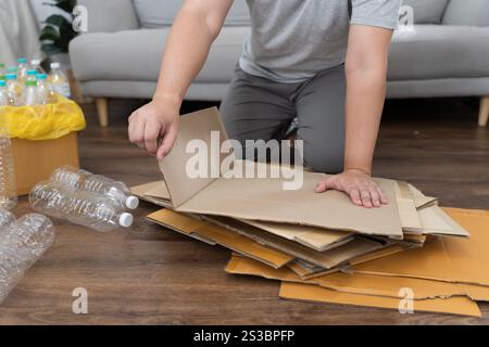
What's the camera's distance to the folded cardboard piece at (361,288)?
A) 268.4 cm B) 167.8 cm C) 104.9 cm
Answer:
B
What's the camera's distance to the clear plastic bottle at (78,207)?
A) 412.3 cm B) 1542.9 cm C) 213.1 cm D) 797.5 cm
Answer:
C
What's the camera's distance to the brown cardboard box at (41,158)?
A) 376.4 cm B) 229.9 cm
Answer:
B
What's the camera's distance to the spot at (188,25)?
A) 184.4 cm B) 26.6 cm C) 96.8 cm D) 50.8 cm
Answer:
A
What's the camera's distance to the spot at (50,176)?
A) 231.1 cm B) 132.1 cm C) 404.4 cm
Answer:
A
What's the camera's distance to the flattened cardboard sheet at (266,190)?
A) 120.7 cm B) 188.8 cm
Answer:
B
